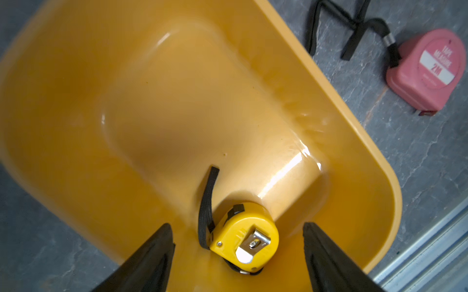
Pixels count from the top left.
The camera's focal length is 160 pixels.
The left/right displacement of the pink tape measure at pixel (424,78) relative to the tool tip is 179 millimetres right.
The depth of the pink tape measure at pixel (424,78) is 154 millimetres.
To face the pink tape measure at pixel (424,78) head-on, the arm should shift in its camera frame up.
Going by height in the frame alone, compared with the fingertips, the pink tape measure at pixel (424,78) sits higher.
